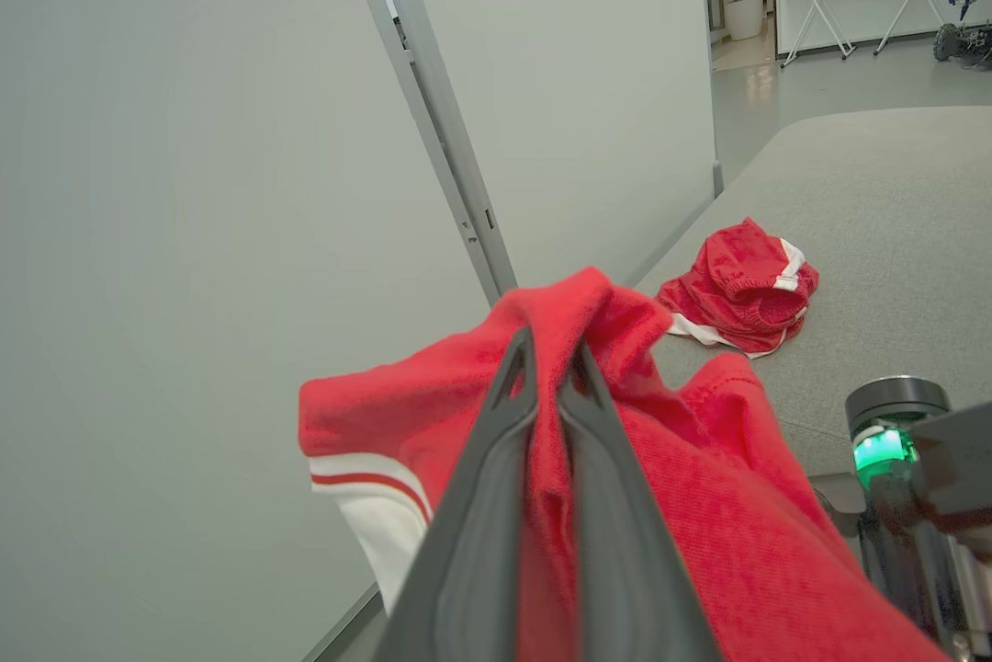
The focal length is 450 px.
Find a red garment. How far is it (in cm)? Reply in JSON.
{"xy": [736, 302], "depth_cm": 51.2}
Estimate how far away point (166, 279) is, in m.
0.45
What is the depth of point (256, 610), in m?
0.57
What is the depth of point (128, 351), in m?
0.44
